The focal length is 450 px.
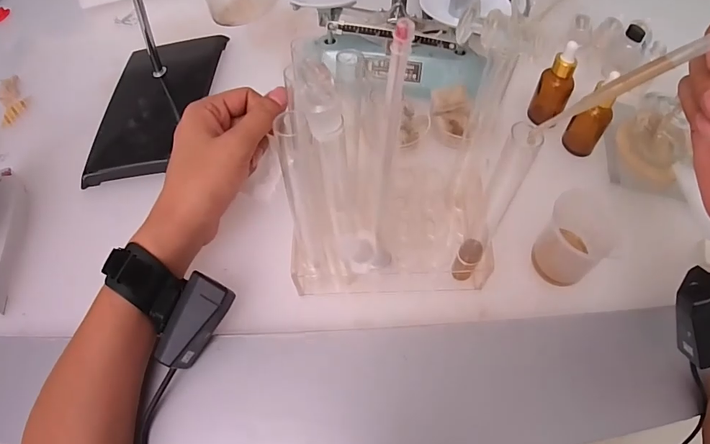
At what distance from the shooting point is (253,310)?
1.073 feet

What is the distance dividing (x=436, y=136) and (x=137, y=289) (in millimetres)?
275

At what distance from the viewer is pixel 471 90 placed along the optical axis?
41.3cm

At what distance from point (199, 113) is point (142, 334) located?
0.167 metres

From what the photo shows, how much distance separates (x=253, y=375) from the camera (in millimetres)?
305

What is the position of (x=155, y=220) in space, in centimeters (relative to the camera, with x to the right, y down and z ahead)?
(-14.3, -0.5, 29.4)

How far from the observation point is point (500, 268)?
1.087 ft

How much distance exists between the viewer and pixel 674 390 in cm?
28.4

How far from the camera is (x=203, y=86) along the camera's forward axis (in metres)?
0.453

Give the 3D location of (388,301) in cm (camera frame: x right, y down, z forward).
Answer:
(2.5, 5.9, 32.4)

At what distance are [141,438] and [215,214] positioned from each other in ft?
0.585

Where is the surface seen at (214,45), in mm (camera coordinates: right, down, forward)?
(-167, -205, 467)

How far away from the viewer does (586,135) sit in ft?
1.208

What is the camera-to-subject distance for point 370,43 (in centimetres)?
41.4

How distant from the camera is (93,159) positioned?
1.311 ft
